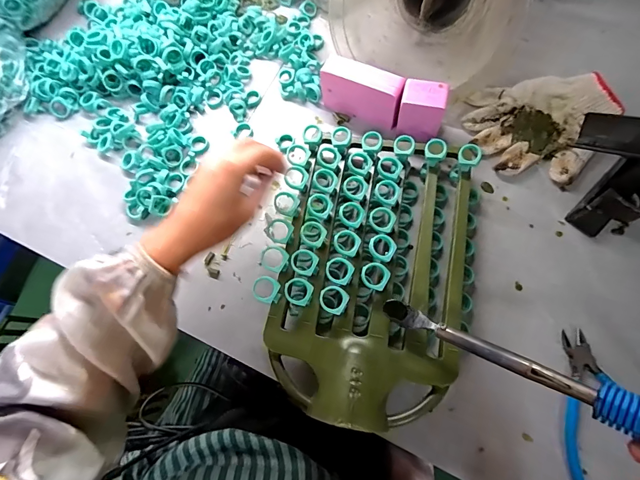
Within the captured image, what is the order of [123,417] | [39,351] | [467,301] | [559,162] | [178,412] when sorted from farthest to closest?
[178,412] → [559,162] → [467,301] → [123,417] → [39,351]

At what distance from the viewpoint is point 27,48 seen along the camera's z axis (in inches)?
22.65

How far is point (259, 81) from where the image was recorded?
0.548 meters

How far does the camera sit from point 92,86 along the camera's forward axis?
1.767ft

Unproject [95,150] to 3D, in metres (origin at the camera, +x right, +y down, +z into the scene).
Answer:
(-0.339, -0.135, 0.530)

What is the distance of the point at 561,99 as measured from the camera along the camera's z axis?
479mm

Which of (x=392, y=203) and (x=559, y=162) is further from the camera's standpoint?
(x=559, y=162)

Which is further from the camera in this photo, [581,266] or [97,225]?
[97,225]

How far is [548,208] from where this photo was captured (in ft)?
1.459

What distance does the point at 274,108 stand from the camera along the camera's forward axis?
0.526 m

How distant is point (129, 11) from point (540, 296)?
0.760 metres

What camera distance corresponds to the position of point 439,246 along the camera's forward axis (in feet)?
1.413

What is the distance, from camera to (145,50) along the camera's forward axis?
0.527m

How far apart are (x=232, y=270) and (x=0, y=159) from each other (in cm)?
42.4

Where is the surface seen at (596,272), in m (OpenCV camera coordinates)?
(0.330, 0.038, 0.419)

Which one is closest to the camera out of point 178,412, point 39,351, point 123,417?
point 39,351

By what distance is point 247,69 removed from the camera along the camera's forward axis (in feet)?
1.790

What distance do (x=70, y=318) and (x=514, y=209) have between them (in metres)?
0.486

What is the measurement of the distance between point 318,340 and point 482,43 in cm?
40.3

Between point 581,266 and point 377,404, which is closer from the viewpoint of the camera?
point 377,404

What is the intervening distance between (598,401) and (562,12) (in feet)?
2.037

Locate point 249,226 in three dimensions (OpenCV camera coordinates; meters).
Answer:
(-0.094, -0.018, 0.466)

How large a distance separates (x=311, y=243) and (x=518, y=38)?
0.478m
